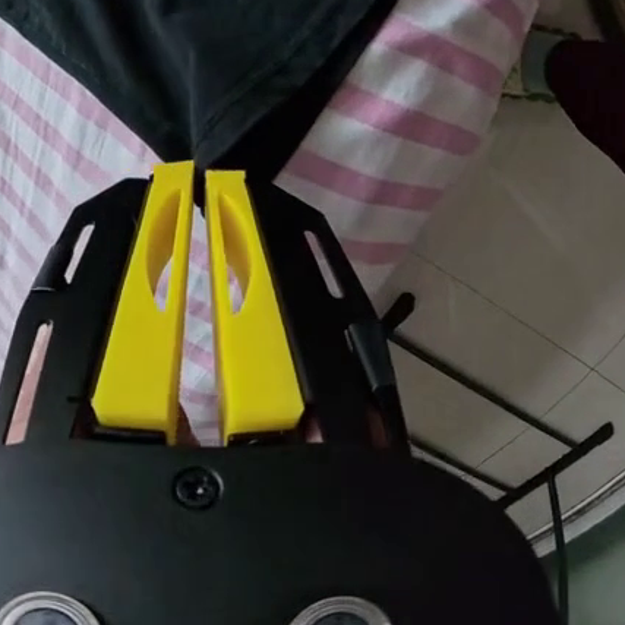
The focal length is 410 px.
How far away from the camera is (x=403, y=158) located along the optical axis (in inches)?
8.22

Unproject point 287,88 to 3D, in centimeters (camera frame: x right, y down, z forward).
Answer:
(-0.8, -10.3, 17.5)

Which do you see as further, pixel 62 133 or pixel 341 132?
pixel 62 133

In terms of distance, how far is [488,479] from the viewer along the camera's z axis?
1.28 meters

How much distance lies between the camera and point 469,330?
0.99 m

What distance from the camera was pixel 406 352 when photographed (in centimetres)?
106.2

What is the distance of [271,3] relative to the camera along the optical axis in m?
0.15

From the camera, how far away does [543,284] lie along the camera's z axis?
2.930 ft

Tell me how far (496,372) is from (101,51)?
1093mm

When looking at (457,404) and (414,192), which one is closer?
(414,192)

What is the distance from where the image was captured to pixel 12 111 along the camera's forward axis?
0.23 metres

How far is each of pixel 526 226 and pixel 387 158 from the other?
753 mm

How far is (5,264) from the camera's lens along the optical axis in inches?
12.17

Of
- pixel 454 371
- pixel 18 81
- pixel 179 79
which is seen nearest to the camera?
pixel 179 79

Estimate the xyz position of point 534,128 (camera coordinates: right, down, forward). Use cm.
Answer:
(45.6, -31.0, 71.7)

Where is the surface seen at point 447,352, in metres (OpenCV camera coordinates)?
(0.331, 0.108, 1.037)

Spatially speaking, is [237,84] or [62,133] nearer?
[237,84]

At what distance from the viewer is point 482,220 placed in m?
0.84

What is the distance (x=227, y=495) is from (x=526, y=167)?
2.892 feet

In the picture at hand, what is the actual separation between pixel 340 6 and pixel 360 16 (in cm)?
1.1

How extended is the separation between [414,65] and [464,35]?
1.19 inches

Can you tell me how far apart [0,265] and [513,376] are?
1106 mm

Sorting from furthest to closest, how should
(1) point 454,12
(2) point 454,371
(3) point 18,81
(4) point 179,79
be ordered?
(2) point 454,371
(3) point 18,81
(4) point 179,79
(1) point 454,12
